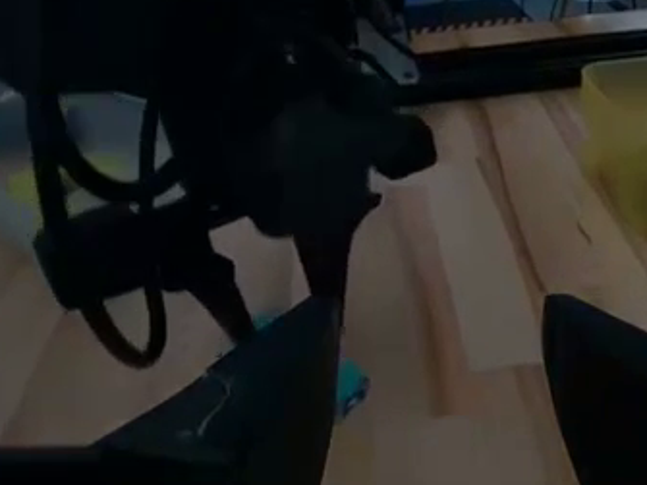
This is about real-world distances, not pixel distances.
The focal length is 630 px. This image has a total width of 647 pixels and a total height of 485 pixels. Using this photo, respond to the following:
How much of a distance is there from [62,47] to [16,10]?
0.016 meters

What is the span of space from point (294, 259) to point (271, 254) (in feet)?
0.064

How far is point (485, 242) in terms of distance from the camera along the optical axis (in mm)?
387

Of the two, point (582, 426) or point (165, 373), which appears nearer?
point (582, 426)

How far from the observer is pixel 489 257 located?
0.375 meters

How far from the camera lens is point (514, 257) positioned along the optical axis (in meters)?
0.371

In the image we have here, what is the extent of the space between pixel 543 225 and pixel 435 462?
0.609 feet

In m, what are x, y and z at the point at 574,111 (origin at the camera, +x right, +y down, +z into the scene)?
(0.213, -0.111, 0.507)

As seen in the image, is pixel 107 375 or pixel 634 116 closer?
pixel 107 375

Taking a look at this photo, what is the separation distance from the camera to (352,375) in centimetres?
31.4

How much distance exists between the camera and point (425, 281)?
367 mm

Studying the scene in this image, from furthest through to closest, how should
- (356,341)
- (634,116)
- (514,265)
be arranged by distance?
1. (634,116)
2. (514,265)
3. (356,341)

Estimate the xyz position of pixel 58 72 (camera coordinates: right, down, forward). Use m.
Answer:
(-0.078, -0.050, 0.190)

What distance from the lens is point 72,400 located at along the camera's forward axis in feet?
1.099

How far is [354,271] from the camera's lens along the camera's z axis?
1.258 feet

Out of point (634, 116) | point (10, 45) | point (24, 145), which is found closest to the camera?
point (10, 45)

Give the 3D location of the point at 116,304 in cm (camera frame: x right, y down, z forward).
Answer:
(-12.3, 3.7, 39.2)

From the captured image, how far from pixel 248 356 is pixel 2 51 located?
0.156 meters

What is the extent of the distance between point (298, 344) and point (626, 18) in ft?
2.324

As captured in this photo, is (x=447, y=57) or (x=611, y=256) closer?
(x=611, y=256)

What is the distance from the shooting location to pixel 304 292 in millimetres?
374

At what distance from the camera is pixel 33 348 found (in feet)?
1.220

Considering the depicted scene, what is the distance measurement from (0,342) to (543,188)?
13.95 inches
